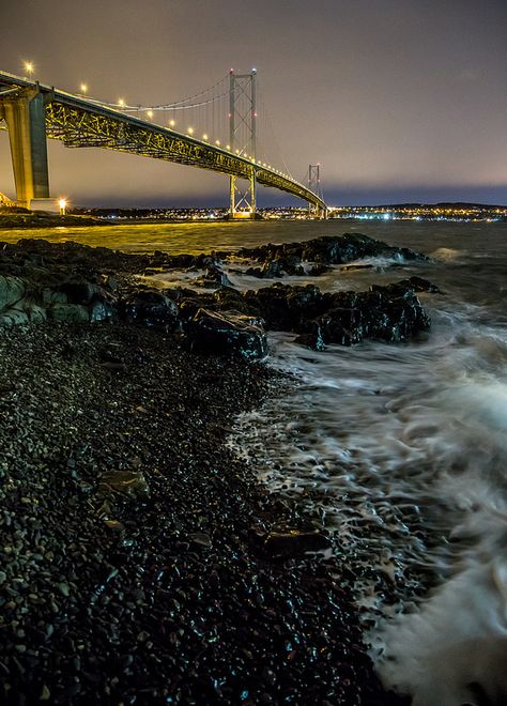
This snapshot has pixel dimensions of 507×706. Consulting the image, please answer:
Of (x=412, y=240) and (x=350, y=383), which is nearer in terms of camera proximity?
(x=350, y=383)

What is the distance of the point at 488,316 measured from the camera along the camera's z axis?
7570 millimetres

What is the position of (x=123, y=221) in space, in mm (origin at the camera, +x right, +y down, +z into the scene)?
(-10503, -10589, 35562)

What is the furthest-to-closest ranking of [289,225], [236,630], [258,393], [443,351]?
[289,225] > [443,351] > [258,393] > [236,630]

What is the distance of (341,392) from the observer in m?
3.75

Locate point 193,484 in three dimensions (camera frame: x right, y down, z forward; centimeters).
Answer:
(-29, 63, 211)

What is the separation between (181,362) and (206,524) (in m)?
2.02

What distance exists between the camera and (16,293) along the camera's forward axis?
376cm

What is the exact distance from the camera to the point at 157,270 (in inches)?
356

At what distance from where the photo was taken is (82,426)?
7.63 ft

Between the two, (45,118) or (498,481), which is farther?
(45,118)

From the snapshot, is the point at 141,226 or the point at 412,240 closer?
the point at 412,240

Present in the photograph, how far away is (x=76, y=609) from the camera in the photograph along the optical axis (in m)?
1.33

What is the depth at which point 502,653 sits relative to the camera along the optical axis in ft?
4.99

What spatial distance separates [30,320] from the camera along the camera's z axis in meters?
3.64

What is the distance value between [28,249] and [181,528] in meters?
9.09

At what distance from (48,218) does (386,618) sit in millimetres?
28151

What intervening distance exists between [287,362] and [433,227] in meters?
45.7

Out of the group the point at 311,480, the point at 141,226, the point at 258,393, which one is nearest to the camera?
the point at 311,480

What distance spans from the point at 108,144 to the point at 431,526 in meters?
41.2

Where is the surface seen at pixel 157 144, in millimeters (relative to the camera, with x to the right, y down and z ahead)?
(-7832, -17020, 36000)

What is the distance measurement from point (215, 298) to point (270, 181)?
47573mm

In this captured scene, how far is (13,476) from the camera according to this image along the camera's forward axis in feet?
5.83
